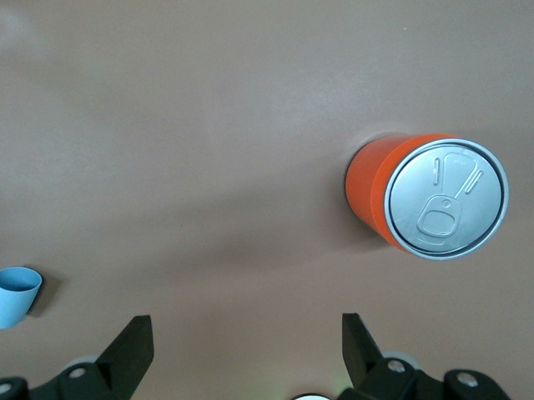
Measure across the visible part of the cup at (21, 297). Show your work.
Physical size: about 10.9 cm
Edges: (21, 267), (21, 319)
Size in pixels = 319 - 267 = 52 px
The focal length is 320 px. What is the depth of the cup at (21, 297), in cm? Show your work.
Distance = focal length * physical size / size in pixels = 320 * 10.9 / 52 = 67.1 cm
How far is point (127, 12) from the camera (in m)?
0.580
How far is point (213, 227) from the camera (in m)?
0.652
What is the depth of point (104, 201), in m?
0.648
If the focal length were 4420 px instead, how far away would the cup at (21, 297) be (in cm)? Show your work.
Distance = focal length * physical size / size in pixels = 4420 * 10.9 / 52 = 926.5 cm
